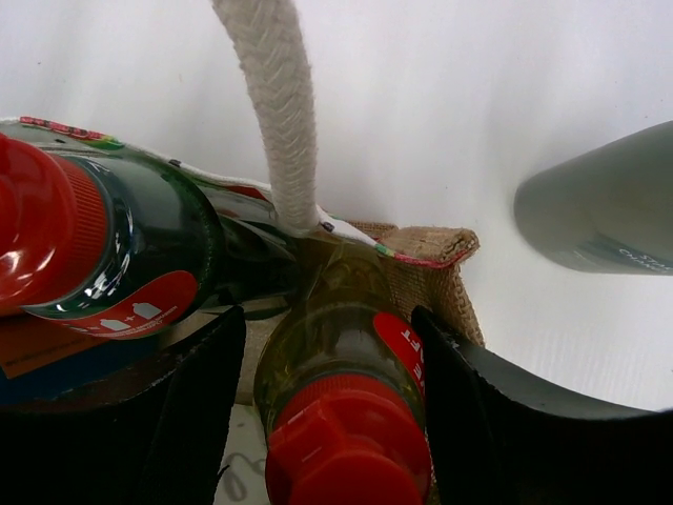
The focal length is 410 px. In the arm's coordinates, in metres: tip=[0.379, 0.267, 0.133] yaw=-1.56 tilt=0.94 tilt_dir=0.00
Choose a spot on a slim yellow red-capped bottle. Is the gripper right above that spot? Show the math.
Slim yellow red-capped bottle: pixel (342, 422)
Spot straight below the gripper: (326, 311)
Gap right in the image ≈ 0.002 m
Gap up in the image ≈ -0.014 m
Image right, in the arm's axes = (cos(yaw), sin(yaw)) = (cos(-1.56), sin(-1.56)) = (0.011, -1.000)
Image up, in the arm's axes = (-sin(yaw), cos(yaw)) = (1.000, 0.011)
Move = gap right · image right + gap up · image up = 0.002 · (0.011, -1.000) + (-0.014) · (1.000, 0.011) = (-0.014, -0.002) m
Goal = tip + move = (0.379, 0.267) + (-0.014, -0.002) = (0.365, 0.265) m
Length of the move = √((-0.014)² + (-0.002)²) = 0.014 m
Lined up (within 0.02 m)? 0.014 < 0.02, so yes
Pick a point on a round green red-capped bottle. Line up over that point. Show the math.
Round green red-capped bottle: pixel (100, 242)
Spot straight below the gripper: (326, 311)
Gap right in the image ≈ -0.046 m
Gap up in the image ≈ 0.018 m
Image right, in the arm's axes = (cos(yaw), sin(yaw)) = (cos(-1.56), sin(-1.56)) = (0.011, -1.000)
Image up, in the arm's axes = (-sin(yaw), cos(yaw)) = (1.000, 0.011)
Move = gap right · image right + gap up · image up = -0.046 · (0.011, -1.000) + 0.018 · (1.000, 0.011) = (0.017, 0.046) m
Goal = tip + move = (0.379, 0.267) + (0.017, 0.046) = (0.396, 0.313) m
Length of the move = √(0.017² + 0.046²) = 0.049 m
Lined up before the move (within 0.02 m)? 0.049 ≥ 0.02, so no
